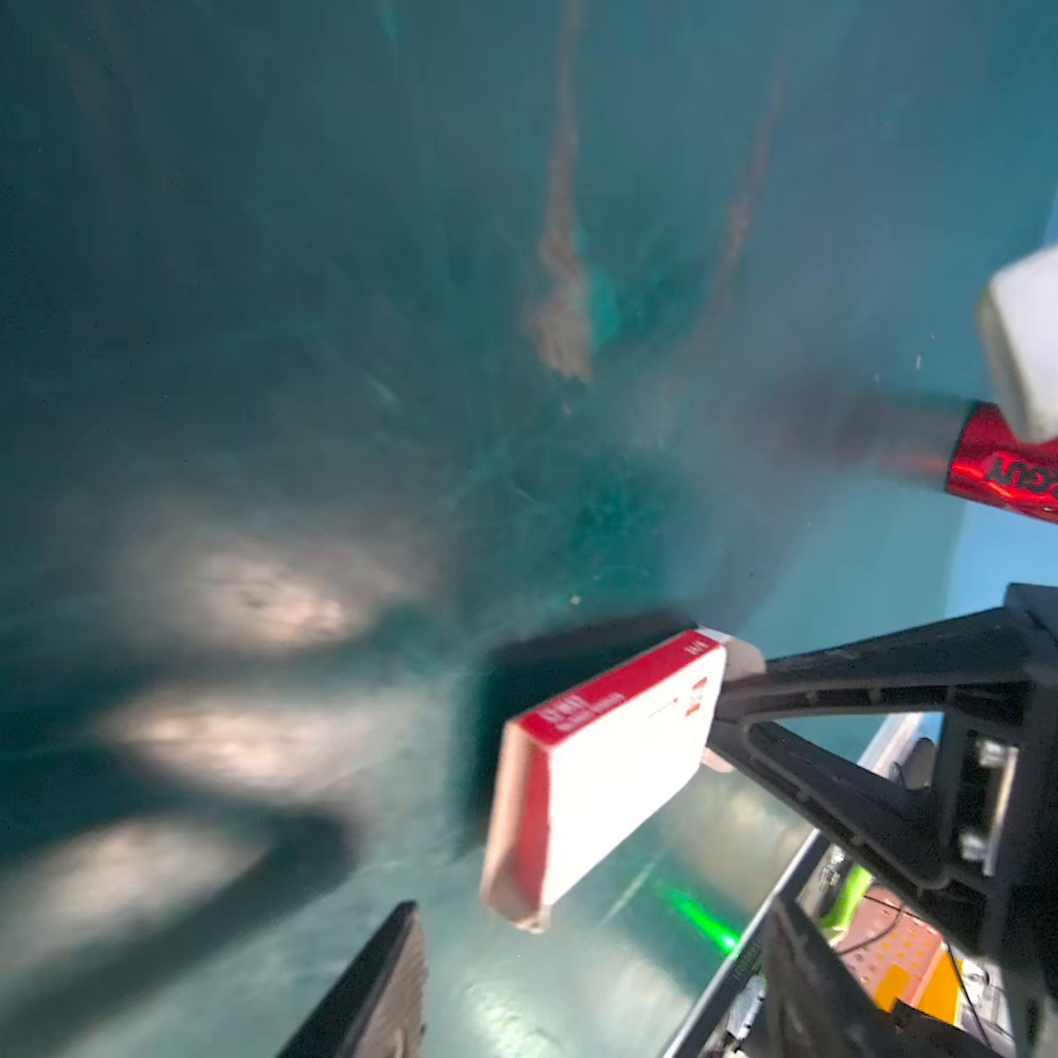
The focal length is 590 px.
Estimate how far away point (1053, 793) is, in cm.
12.0
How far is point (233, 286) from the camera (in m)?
0.06
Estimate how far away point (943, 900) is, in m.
0.14
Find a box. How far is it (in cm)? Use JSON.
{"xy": [603, 751], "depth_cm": 11.8}
